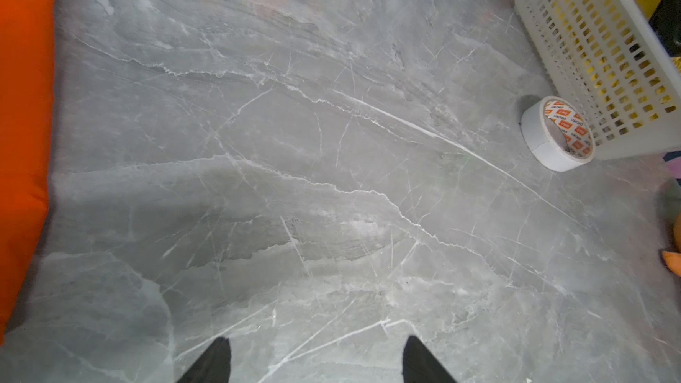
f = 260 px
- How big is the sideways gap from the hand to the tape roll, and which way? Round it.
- 33 centimeters to the right, more or less.
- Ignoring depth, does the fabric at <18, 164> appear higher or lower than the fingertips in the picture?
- The fabric at <18, 164> is higher in the picture.
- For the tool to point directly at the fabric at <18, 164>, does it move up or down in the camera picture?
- It has to go up to point at the fabric at <18, 164>.
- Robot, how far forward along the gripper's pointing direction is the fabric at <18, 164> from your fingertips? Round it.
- 9 centimeters in the pointing direction.
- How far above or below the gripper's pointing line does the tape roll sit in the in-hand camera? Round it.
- 3 centimeters up.
